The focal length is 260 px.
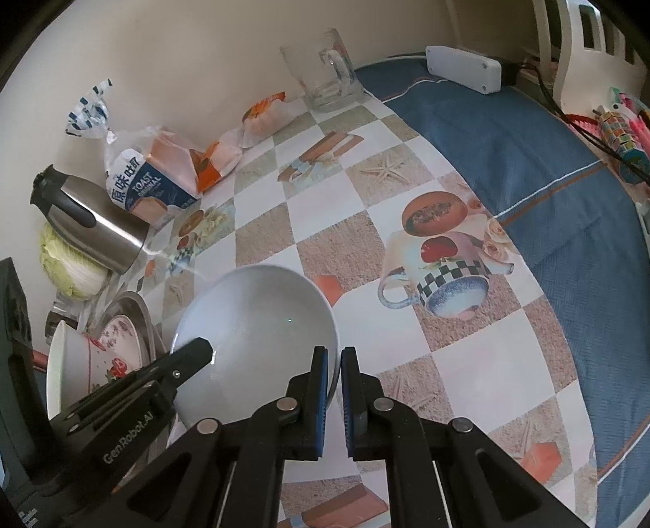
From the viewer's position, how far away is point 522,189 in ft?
0.516

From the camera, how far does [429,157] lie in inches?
8.17

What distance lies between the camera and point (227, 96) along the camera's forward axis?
0.362 m

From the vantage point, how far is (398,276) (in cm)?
17.1

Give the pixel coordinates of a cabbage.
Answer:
(72, 268)

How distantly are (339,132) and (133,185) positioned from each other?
29.9 cm

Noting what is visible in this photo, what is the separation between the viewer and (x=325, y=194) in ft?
0.778

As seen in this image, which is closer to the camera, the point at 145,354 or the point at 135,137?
the point at 145,354

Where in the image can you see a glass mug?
(322, 72)

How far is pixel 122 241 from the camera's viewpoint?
368mm

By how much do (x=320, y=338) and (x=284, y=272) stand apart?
0.047m

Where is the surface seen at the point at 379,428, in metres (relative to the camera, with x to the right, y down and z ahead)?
(0.017, 0.051, 0.067)

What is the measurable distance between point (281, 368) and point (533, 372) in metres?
0.160

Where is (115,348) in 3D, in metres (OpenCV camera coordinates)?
(-0.265, 0.098, 0.228)

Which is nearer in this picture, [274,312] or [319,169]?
[274,312]

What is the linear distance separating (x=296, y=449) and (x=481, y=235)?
0.172m

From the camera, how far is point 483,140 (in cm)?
19.4

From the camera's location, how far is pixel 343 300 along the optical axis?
7.09 inches

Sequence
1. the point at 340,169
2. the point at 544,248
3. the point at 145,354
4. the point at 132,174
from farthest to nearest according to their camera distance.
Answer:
the point at 132,174, the point at 340,169, the point at 145,354, the point at 544,248
